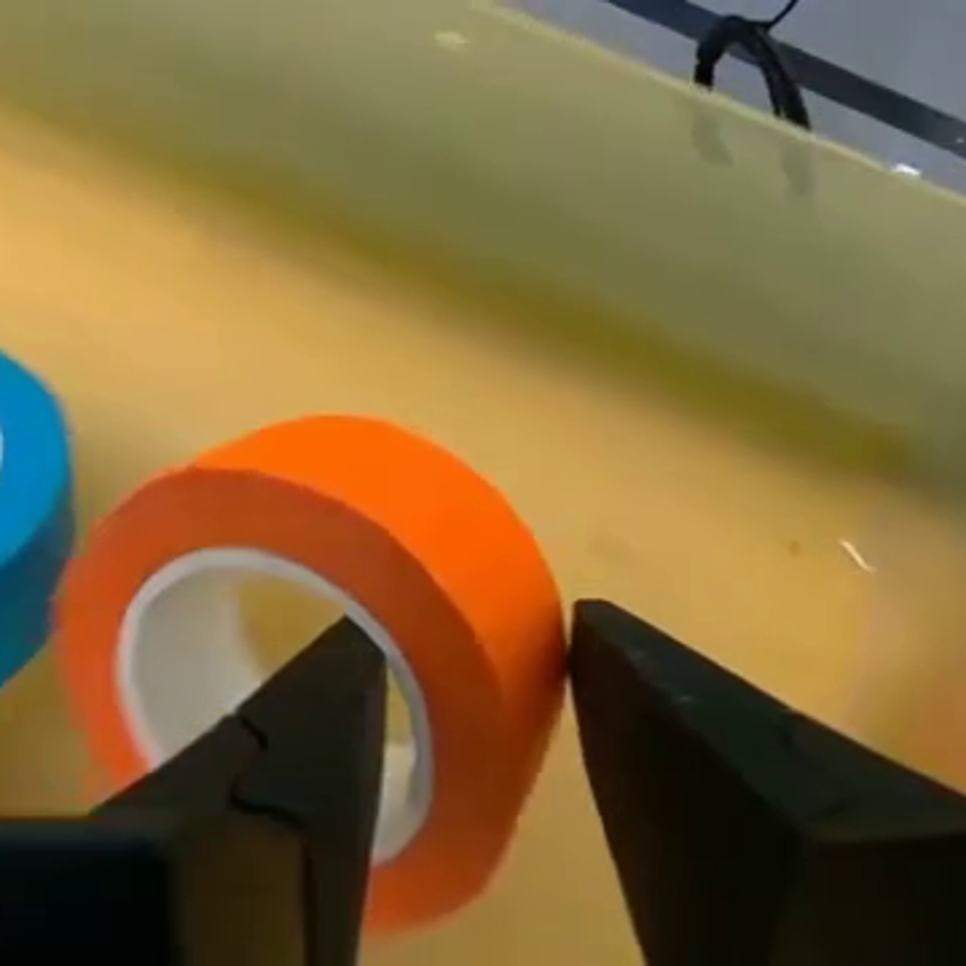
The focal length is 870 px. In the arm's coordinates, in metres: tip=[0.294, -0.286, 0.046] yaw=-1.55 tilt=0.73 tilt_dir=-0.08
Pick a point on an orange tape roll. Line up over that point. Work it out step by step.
Orange tape roll: at (326, 505)
Going straight down, the gripper lands at: (476, 638)
Error right in the image ≈ -0.020 m
Error up in the image ≈ 0.008 m
Image right, in the arm's axes = (cos(yaw), sin(yaw)) = (cos(-1.55), sin(-1.55)) = (0.021, -1.000)
Image up, in the arm's axes = (-sin(yaw), cos(yaw)) = (1.000, 0.021)
Move = error right * image right + error up * image up = -0.020 * (0.021, -1.000) + 0.008 * (1.000, 0.021) = (0.008, 0.020) m
New position = tip + move = (0.294, -0.286) + (0.008, 0.020) = (0.302, -0.266) m
Distance to move = sqrt(0.008^2 + 0.020^2) = 0.022 m
Already lined up (within 0.02 m)? 0.022 >= 0.02, so no
